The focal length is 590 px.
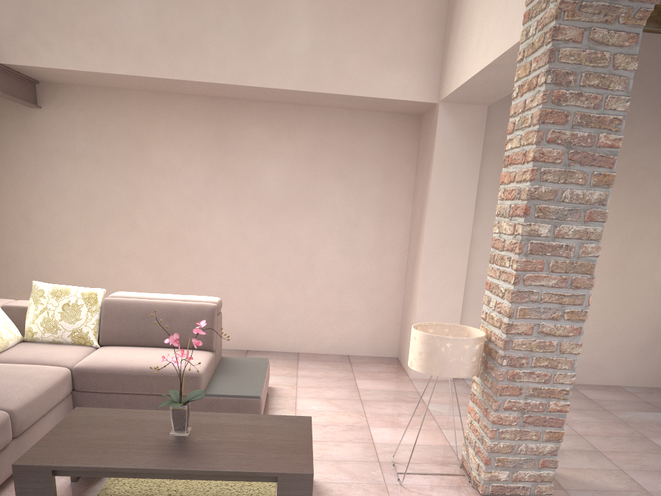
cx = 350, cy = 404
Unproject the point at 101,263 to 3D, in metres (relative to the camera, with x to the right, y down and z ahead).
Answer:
(-2.32, -1.31, 5.46)

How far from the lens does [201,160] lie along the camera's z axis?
17.2ft

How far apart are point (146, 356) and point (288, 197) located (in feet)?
7.79

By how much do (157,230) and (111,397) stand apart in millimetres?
2365

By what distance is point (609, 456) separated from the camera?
379 centimetres

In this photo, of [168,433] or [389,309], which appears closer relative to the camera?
[168,433]

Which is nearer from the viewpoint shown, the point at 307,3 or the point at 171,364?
the point at 171,364

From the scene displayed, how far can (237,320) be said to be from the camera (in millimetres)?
5720

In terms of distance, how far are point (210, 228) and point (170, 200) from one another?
1.36ft

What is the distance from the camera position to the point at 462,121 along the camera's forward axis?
4.60 m

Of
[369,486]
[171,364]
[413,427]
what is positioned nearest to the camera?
[369,486]

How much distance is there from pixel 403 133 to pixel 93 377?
11.5ft

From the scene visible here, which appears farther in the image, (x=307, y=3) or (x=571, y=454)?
(x=307, y=3)

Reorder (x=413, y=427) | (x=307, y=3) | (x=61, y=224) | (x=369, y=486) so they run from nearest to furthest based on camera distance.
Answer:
(x=369, y=486)
(x=413, y=427)
(x=307, y=3)
(x=61, y=224)

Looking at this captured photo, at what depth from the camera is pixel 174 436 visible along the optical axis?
2.71 meters

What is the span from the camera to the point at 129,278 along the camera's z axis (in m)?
5.52

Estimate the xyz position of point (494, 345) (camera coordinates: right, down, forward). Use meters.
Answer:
(0.74, -0.31, 3.03)

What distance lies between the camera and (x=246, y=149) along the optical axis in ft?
17.2

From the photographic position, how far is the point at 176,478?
7.97 ft

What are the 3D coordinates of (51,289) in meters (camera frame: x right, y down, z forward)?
(-2.06, -0.79, 4.04)

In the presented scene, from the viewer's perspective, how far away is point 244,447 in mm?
2645

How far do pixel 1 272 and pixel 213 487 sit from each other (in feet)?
12.7

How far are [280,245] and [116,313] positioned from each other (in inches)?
76.8
